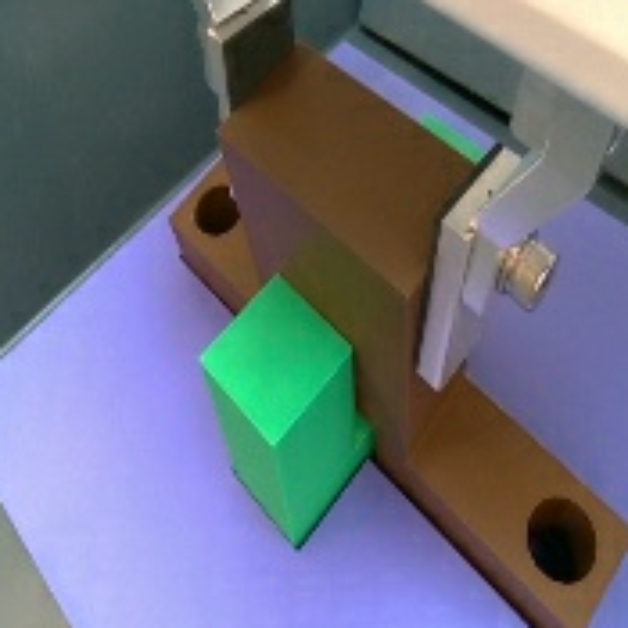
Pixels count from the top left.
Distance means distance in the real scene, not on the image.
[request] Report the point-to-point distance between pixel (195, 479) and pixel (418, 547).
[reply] 0.078 m
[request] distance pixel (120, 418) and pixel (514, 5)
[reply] 0.177 m
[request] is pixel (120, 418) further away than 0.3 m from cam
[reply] no
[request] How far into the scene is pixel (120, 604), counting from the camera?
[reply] 0.174 m
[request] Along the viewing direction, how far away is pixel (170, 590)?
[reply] 0.176 m
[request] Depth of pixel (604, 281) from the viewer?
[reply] 0.221 m
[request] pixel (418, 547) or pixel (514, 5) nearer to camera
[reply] pixel (514, 5)
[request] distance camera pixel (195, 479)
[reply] 0.194 m
